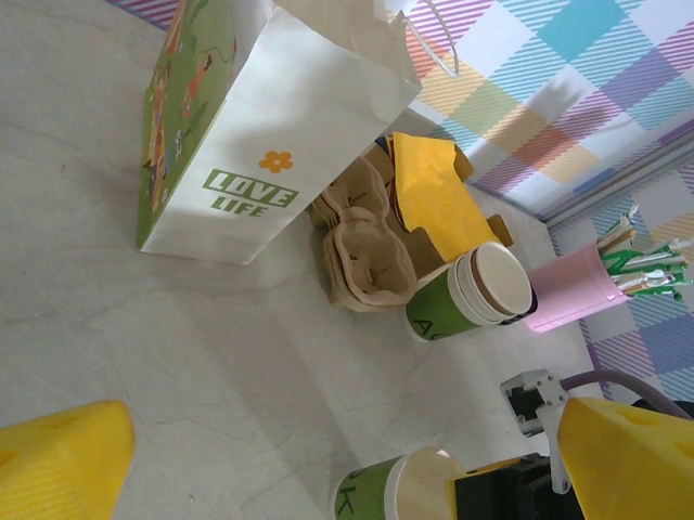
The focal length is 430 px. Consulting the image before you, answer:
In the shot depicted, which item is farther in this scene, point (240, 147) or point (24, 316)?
point (24, 316)

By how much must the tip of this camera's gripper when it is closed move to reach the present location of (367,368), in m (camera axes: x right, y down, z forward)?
(0.029, 0.087, 0.393)

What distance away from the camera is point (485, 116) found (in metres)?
0.732

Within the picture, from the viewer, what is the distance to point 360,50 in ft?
0.813

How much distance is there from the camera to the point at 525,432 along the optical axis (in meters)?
0.295

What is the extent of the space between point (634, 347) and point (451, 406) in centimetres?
49.7

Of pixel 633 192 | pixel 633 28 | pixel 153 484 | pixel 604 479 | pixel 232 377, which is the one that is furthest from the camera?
pixel 633 192

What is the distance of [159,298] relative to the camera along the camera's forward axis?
386mm

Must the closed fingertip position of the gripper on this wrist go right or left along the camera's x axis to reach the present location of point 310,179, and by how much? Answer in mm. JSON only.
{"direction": "left", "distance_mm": 25}

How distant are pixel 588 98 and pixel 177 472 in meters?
0.800

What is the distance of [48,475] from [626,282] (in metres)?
0.701

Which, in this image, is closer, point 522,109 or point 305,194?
point 305,194

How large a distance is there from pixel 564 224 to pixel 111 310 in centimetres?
94.6

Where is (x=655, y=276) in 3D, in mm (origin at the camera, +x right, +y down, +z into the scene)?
(432, 21, 579)

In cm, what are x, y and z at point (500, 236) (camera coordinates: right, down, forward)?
(26.8, -4.2, 71.5)

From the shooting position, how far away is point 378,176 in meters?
0.557

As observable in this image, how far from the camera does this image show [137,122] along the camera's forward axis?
0.457 meters

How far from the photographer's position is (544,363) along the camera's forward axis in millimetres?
704

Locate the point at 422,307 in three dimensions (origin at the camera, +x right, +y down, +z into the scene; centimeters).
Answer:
(9.9, 5.6, 51.9)

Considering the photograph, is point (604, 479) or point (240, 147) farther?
point (240, 147)

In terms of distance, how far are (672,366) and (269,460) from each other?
74.9 cm

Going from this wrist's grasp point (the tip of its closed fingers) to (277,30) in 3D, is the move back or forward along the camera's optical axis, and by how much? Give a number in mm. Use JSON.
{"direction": "forward", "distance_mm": 130}

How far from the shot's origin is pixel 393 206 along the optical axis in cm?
60.7

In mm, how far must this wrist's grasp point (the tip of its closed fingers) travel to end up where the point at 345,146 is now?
250

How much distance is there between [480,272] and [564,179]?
578mm

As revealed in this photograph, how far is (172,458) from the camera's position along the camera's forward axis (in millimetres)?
335

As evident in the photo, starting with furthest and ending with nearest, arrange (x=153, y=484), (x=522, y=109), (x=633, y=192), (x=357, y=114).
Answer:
(x=633, y=192), (x=522, y=109), (x=153, y=484), (x=357, y=114)
